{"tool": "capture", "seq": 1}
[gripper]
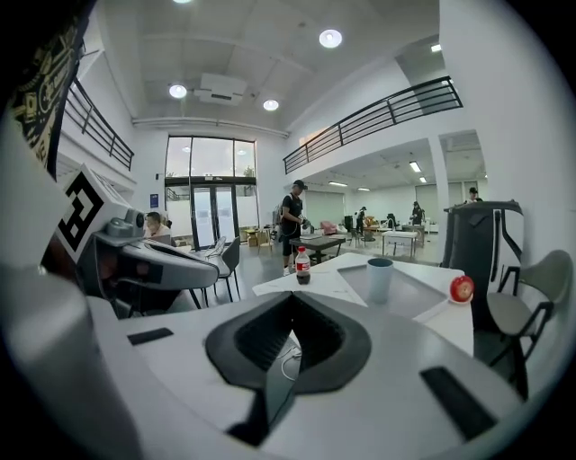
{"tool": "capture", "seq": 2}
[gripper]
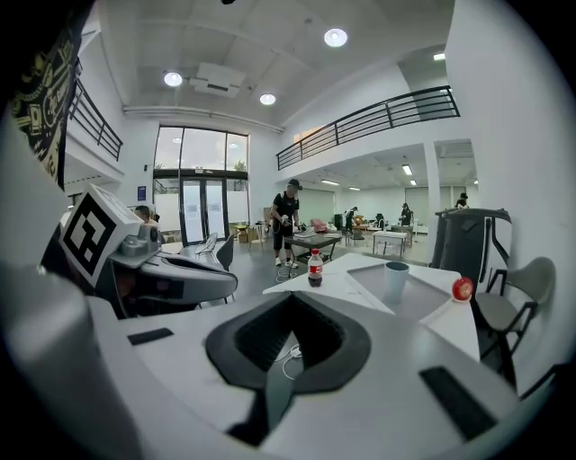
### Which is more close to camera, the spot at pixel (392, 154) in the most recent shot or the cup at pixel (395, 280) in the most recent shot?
the cup at pixel (395, 280) in the most recent shot

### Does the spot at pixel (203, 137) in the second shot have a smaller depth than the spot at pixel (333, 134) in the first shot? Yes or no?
no

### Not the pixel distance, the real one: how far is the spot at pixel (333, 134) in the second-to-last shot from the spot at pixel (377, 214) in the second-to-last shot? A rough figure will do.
4.4 meters

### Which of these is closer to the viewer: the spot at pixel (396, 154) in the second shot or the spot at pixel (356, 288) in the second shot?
the spot at pixel (356, 288) in the second shot

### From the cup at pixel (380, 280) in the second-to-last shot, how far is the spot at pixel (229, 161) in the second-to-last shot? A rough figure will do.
6.1 meters

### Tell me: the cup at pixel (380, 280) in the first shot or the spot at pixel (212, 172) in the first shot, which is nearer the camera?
the cup at pixel (380, 280) in the first shot

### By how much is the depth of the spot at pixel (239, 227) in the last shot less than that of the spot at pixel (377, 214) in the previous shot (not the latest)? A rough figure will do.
1.0 meters

